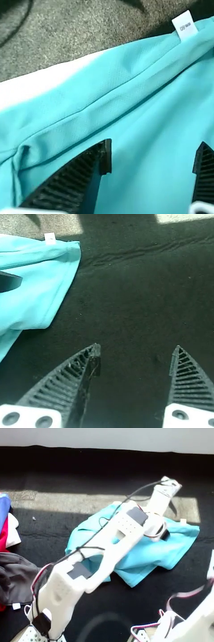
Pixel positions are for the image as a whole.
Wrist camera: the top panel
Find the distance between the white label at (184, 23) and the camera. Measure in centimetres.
15.6
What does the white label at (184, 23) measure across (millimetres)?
13
